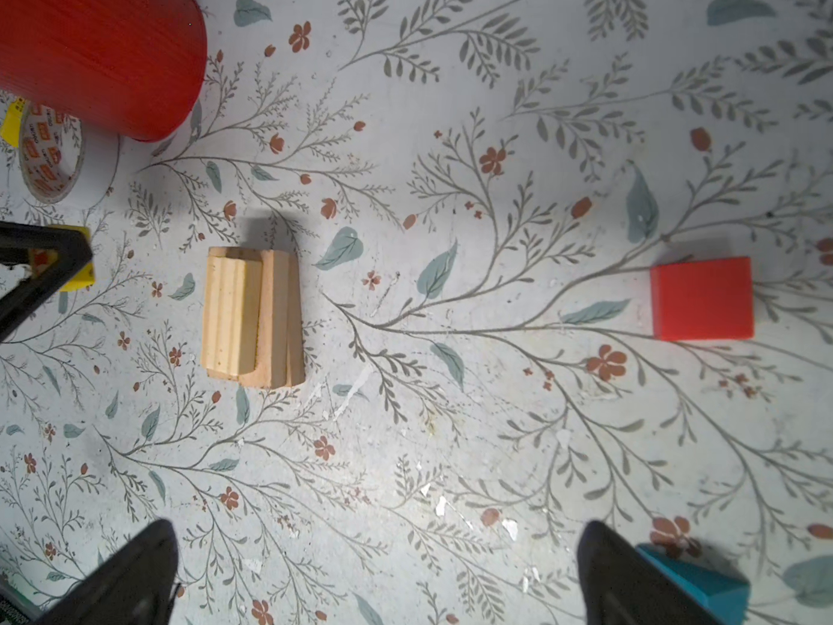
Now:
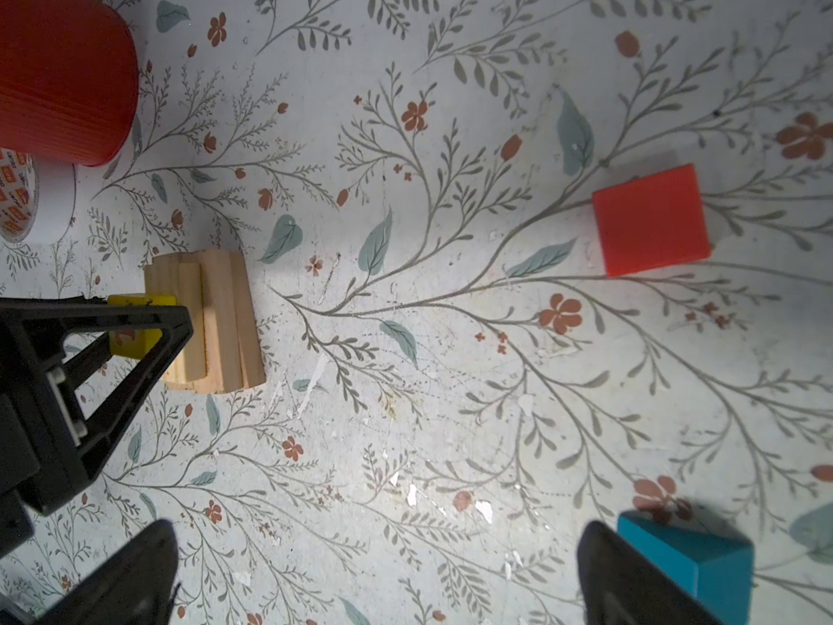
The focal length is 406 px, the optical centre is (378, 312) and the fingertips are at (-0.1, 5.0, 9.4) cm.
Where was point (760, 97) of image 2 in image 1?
[808, 208]
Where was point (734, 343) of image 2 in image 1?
[758, 412]
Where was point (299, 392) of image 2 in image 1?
[338, 396]
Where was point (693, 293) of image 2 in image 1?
[728, 364]
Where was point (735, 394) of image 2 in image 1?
[752, 455]
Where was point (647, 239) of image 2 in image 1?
[698, 312]
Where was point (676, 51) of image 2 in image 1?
[742, 154]
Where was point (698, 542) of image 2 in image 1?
[704, 577]
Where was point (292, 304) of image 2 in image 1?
[343, 312]
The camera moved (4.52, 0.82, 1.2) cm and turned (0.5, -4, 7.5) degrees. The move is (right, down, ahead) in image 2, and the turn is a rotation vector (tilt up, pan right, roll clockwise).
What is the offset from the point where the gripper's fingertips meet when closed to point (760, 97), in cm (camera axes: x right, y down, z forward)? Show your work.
Match in image 1: (808, 208)
Lens distortion: small
Corrected for the turn = (808, 208) rotated by (-0.5, 4, -7.5) degrees = (852, 142)
Shift in x = 852 - 760 = 92 px
Pixels from centre = 852 - 378 = 474 px
Depth = (focal length × move right - pixels from centre × move ahead) / shift = (406 × 4.52 - 474 × 1.2) / 92 = (1835.12 - 568.8) / 92 = 1266.32 / 92 = 13.8 cm
Right of the camera ≈ 13.1 cm
Down from the camera ≈ -6.9 cm
Offset = (right, down, depth) - fingertips = (13.1, -6.9, 13.8) - (-0.1, 5.0, 9.4) = (13.2, -11.9, 4.4) cm
Between the fingers? no
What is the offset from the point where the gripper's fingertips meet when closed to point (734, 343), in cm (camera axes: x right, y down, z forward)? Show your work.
Match in image 1: (758, 412)
Lens distortion: small
Corrected for the turn = (758, 412) rotated by (-0.5, 4, -7.5) degrees = (827, 367)
Shift in x = 827 - 734 = 93 px
Pixels from centre = 827 - 378 = 449 px
Depth = (focal length × move right - pixels from centre × move ahead) / shift = (406 × 4.52 - 449 × 1.2) / 93 = (1835.12 - 538.8) / 93 = 1296.32 / 93 = 13.9 cm
Right of the camera = (x - centre x) × depth / focal length = (734 - 378) × 13.9 / 406 = 12.2 cm
Down from the camera = (y - centre y) × depth / focal length = (343 - 312) × 13.9 / 406 = 1.1 cm
Offset = (right, down, depth) - fingertips = (12.2, 1.1, 13.9) - (-0.1, 5.0, 9.4) = (12.3, -3.9, 4.5) cm
Between the fingers? no
